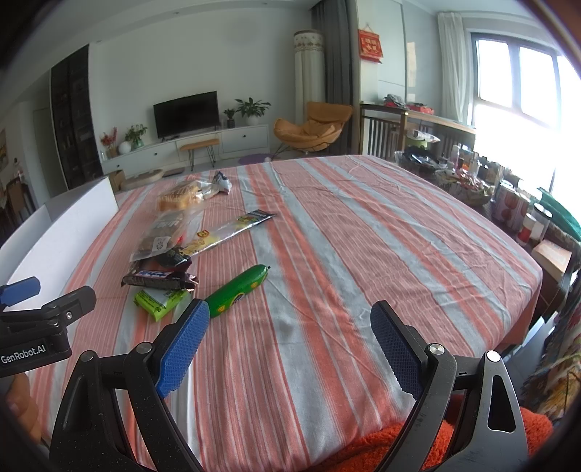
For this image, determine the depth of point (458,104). The camera is 1.846 m from point (458,104).
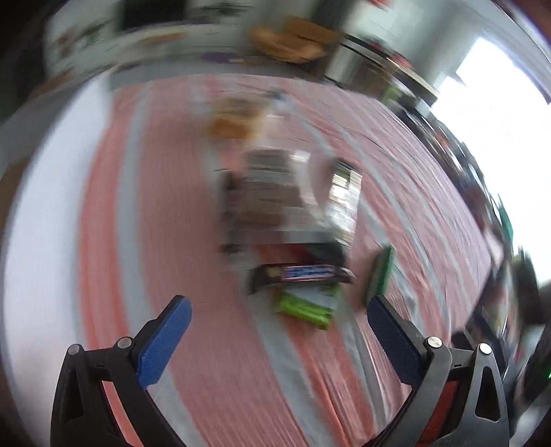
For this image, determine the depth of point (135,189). The camera is 0.200 m from point (135,189).
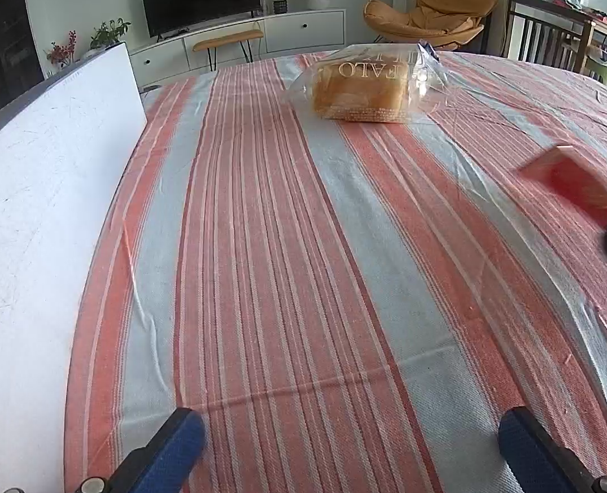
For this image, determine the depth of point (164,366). The camera is 0.127 m from point (164,366).
